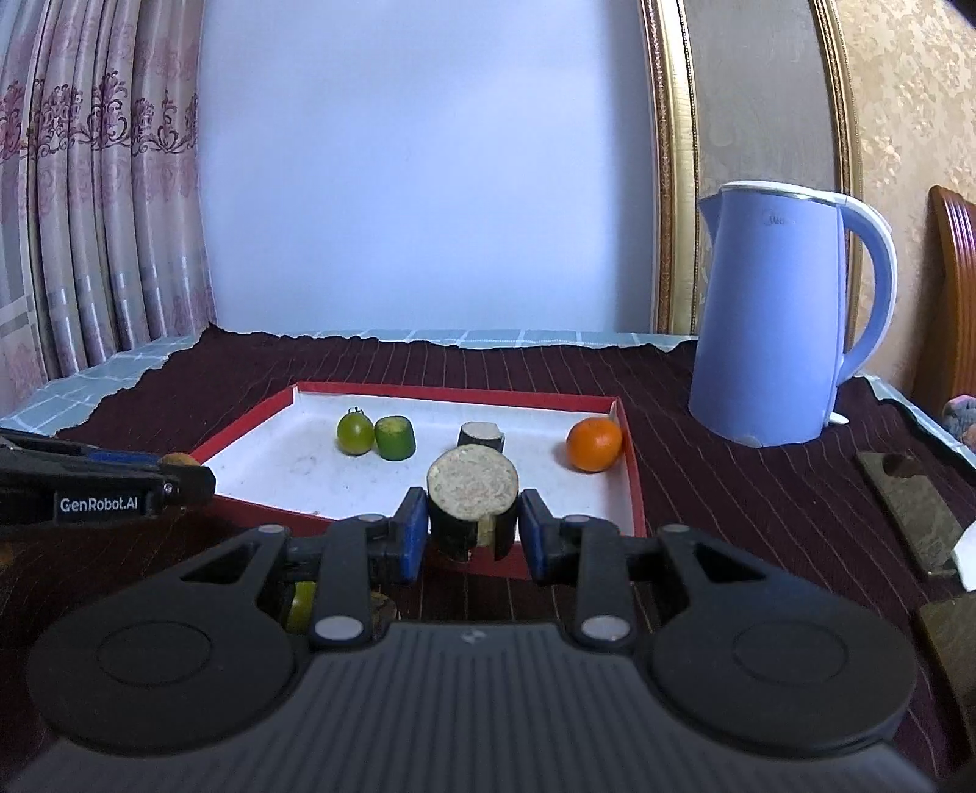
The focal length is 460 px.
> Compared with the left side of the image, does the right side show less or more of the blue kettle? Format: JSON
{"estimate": "more"}
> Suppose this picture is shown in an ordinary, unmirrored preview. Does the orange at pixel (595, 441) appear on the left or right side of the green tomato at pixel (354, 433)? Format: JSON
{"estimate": "right"}
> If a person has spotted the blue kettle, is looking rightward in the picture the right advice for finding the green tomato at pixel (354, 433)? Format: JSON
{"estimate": "no"}
